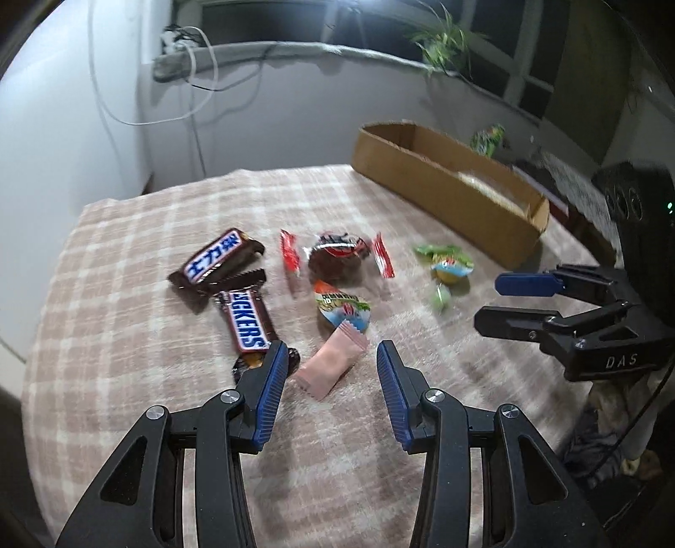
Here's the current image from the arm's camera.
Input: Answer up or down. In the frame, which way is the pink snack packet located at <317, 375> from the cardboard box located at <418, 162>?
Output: down
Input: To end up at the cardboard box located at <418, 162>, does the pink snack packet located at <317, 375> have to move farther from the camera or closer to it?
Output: farther
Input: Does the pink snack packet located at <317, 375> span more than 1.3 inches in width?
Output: No.
